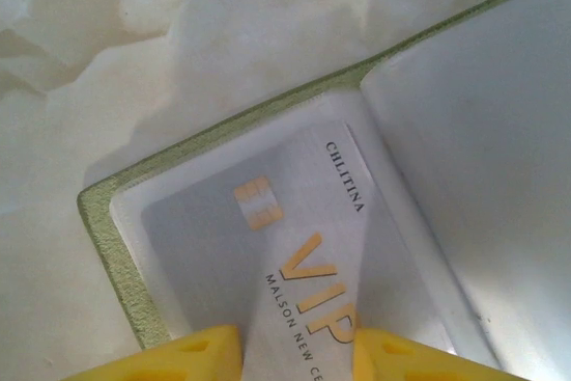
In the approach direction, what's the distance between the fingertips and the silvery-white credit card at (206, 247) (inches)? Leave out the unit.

0.4

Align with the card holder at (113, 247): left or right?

left

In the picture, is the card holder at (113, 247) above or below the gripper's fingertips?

above

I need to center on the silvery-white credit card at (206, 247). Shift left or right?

left

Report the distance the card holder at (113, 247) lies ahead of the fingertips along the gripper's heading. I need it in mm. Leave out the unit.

15

